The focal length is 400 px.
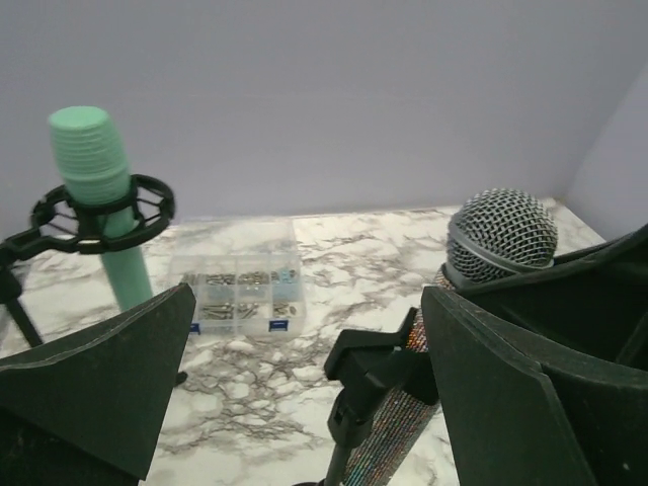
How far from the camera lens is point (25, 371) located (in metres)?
0.071

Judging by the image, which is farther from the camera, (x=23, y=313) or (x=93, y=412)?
(x=23, y=313)

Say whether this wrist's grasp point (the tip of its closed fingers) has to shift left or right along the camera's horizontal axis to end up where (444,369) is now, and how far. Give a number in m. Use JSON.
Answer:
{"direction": "right", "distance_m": 0.043}

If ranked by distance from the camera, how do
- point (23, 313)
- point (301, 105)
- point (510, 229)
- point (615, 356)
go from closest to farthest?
point (615, 356), point (510, 229), point (23, 313), point (301, 105)

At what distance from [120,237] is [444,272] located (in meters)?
0.225

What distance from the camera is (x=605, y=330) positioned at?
0.475ft

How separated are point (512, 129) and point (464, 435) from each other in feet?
2.729

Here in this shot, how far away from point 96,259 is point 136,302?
0.345 meters

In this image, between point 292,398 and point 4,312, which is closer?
point 292,398

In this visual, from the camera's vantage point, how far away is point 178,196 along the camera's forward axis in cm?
70.3

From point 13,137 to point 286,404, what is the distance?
0.539 meters

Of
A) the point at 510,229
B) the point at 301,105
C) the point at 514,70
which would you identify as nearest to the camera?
the point at 510,229

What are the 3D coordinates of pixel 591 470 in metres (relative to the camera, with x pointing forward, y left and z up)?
(0.062, -0.042, -0.035)

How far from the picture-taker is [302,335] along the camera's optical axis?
578 millimetres

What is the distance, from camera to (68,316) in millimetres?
552

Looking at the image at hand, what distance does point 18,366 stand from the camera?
7.5cm

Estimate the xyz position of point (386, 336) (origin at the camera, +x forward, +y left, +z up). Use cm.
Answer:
(20.4, -3.1, -4.6)

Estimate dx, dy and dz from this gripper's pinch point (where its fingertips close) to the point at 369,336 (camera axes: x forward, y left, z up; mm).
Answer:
(49, -27, -25)

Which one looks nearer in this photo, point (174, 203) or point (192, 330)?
point (174, 203)

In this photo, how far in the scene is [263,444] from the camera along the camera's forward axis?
0.456 metres

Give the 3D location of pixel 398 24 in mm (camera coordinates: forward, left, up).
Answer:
(605, -110, 343)

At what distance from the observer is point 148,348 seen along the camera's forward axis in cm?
11.1

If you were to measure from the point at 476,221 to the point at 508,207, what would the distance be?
0.016 meters

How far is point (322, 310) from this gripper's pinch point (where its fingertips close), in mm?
476

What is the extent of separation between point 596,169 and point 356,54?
2.163ft

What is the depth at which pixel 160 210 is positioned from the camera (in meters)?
0.309

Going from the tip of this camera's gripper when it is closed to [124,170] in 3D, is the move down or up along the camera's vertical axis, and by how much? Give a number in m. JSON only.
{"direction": "up", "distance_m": 0.075}
